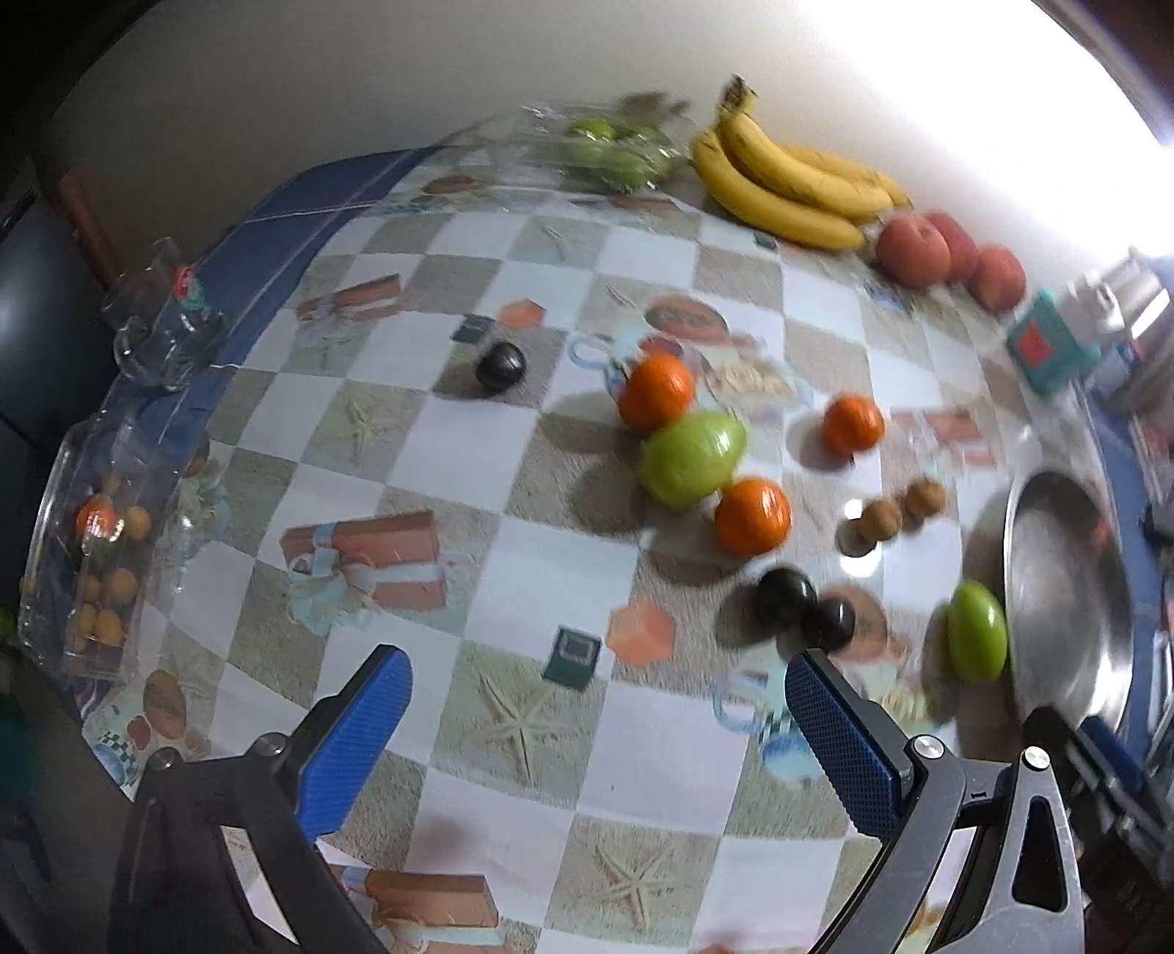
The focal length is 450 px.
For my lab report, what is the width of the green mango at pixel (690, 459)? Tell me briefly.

1.6 inches, roughly.

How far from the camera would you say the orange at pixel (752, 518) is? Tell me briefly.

That's 8.1 inches.

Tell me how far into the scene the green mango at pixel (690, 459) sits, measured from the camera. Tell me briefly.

Approximately 8.3 inches.

